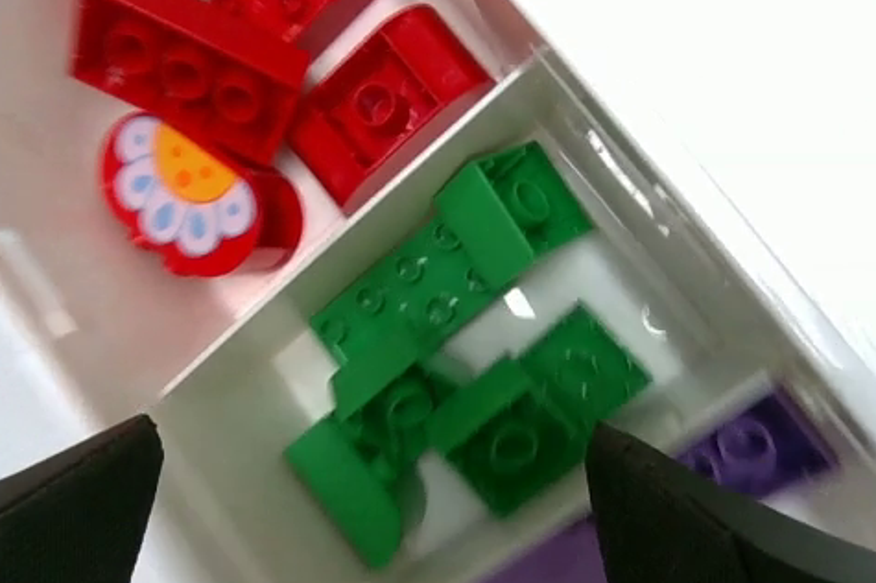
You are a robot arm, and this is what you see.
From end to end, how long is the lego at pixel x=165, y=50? Roughly 6.5cm at its longest.
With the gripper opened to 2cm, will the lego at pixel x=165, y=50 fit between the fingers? nope
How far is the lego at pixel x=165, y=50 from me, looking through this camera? The lego at pixel x=165, y=50 sits about 20.8cm away.
